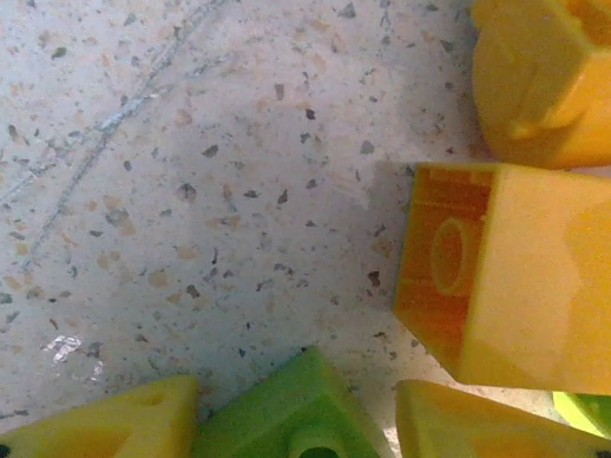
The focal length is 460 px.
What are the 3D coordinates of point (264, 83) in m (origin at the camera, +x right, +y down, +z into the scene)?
(-0.008, -0.028, 0.087)

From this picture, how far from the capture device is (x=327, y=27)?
87 millimetres

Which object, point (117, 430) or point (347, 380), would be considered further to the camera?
point (347, 380)

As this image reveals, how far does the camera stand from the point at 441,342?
0.240 feet

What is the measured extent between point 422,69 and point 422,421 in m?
0.06

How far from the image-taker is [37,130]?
8.3 cm

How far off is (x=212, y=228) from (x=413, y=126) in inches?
1.74

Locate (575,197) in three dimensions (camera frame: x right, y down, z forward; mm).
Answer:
(37, -4, 63)

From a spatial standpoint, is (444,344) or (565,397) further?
(565,397)

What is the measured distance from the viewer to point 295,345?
0.311 feet

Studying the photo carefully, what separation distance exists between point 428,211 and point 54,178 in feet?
0.23

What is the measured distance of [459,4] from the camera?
0.292 feet

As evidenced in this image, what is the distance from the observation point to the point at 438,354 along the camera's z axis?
2.82 inches

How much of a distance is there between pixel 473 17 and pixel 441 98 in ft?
0.05

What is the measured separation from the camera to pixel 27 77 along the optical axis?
3.21 inches

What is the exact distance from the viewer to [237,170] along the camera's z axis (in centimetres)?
8.8

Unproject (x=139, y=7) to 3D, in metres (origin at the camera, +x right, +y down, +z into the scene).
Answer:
(-0.030, -0.040, 0.082)

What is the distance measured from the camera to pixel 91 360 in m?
0.09

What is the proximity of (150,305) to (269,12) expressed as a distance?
0.198 feet

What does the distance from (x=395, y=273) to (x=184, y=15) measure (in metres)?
0.06

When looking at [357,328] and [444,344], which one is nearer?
[444,344]
